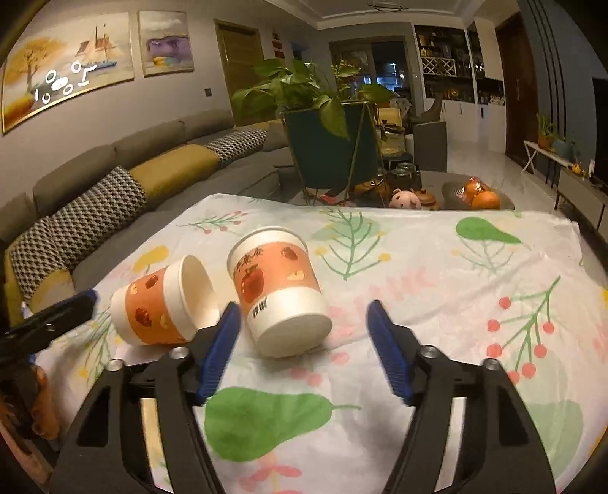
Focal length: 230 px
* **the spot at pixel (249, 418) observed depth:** 118 millimetres
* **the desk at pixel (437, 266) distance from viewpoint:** 192 millimetres
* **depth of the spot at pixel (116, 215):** 908 millimetres
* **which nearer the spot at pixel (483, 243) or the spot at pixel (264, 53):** the spot at pixel (483, 243)
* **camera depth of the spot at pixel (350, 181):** 400 millimetres
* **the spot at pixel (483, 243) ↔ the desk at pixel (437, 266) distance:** 70 millimetres
